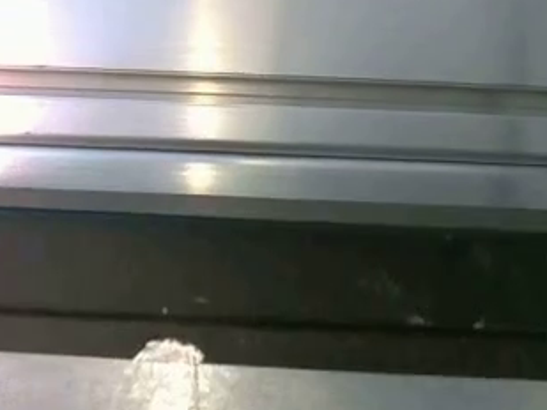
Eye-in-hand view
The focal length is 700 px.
the spot at (450,105) to the case wall at (388,398) dist: 7.3 inches.
the spot at (450,105) camera distance: 9.0 inches.
depth to the case wall at (388,398): 2.2 inches.
estimated depth of the spot at (369,75): 9.0 inches.
depth at the spot at (245,105): 9.3 inches.
the spot at (510,151) distance to camera: 8.9 inches.
